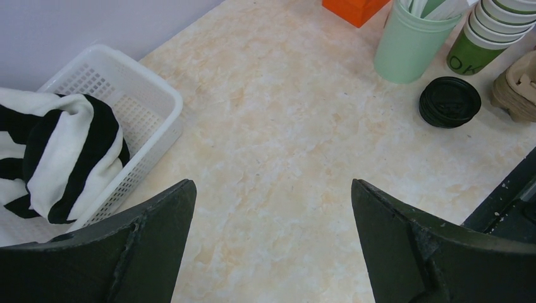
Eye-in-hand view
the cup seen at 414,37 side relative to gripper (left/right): right
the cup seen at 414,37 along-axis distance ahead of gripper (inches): 13.7
